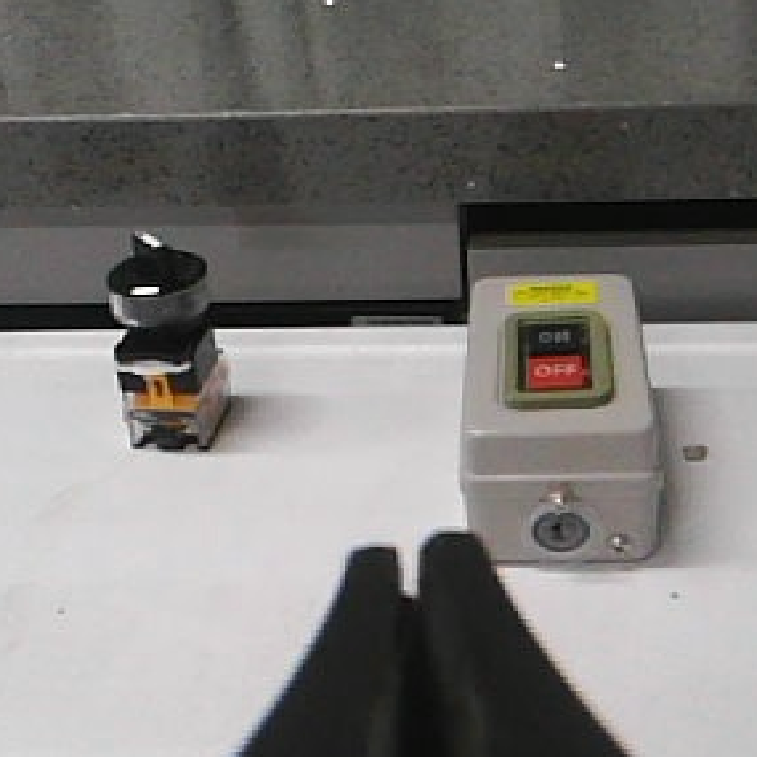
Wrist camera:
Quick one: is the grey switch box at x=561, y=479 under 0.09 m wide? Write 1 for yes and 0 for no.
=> 1
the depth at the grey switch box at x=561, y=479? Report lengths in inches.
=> 15.0 in.
